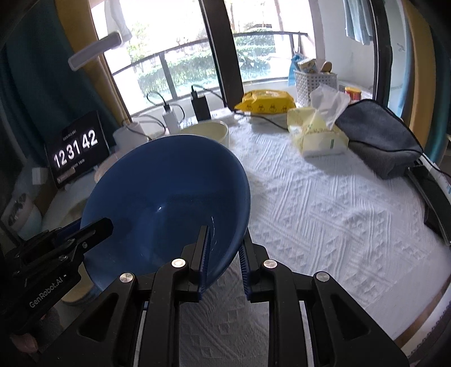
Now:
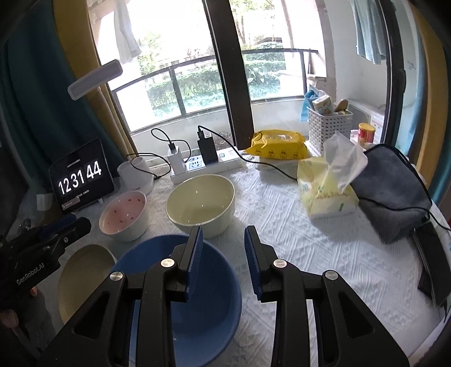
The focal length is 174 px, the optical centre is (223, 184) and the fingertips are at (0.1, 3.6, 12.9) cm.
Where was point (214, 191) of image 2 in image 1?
[209, 137]
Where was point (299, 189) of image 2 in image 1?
[290, 135]
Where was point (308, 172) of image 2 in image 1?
[297, 118]
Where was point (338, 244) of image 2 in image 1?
[334, 177]
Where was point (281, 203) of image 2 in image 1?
[274, 147]
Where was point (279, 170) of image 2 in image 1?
[269, 122]
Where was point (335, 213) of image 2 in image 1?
[326, 150]
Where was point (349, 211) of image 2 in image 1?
[340, 151]
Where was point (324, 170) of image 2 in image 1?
[311, 113]
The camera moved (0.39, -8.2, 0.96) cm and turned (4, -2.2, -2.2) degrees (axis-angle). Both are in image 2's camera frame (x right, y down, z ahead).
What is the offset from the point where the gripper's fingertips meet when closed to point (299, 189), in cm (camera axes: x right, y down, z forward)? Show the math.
Match in image 1: (290, 135)
Lens distortion: too large to triangulate
Depth ≈ 31.5 cm
Right of the camera ≈ 14.9 cm
Down from the camera ≈ 1.0 cm
Offset = (right, down, depth) - fingertips = (14.9, 1.0, 31.5) - (0.1, 3.6, 12.9) = (14.8, -2.6, 18.6) cm
Between the fingers? no
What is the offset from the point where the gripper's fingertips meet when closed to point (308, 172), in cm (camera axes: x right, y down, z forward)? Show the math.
Match in image 1: (297, 118)
Lens distortion: too large to triangulate
Depth ≈ 30.3 cm
Right of the camera ≈ 16.2 cm
Down from the camera ≈ -2.3 cm
Offset = (right, down, depth) - fingertips = (16.2, -2.3, 30.3) - (0.1, 3.6, 12.9) = (16.1, -5.9, 17.4) cm
Between the fingers? no
